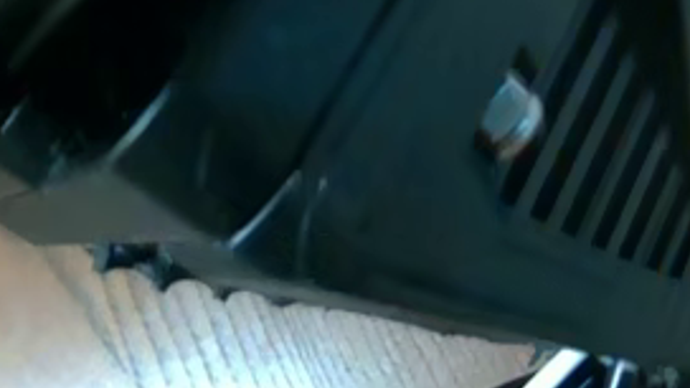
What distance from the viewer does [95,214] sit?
2.43 inches

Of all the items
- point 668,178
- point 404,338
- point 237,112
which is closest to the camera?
point 237,112

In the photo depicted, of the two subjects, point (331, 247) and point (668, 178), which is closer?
point (331, 247)

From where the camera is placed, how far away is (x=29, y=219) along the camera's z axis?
0.071 m

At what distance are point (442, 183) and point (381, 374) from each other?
0.220m

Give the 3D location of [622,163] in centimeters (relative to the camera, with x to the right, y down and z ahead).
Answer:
(2.8, -0.3, 8.4)

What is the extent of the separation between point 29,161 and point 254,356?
23.1cm

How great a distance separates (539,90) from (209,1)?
0.102 ft

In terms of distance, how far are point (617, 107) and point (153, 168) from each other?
1.95 inches

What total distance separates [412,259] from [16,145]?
0.032 metres

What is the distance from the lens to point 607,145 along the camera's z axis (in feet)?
0.269

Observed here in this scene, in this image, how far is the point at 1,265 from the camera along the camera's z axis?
1.066ft

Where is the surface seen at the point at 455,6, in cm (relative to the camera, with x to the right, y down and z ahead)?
(0.8, -1.3, 5.9)

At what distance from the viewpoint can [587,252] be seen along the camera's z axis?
3.14 inches

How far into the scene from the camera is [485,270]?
67mm

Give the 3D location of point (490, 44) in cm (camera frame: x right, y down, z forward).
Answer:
(1.1, -1.1, 6.2)

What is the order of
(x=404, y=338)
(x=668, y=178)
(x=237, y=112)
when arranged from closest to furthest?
(x=237, y=112)
(x=668, y=178)
(x=404, y=338)

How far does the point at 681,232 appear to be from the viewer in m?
0.092

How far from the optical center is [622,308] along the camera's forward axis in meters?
0.084

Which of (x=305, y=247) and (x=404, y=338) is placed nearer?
(x=305, y=247)

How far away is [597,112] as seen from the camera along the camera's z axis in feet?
0.264

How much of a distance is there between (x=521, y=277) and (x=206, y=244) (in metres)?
0.029
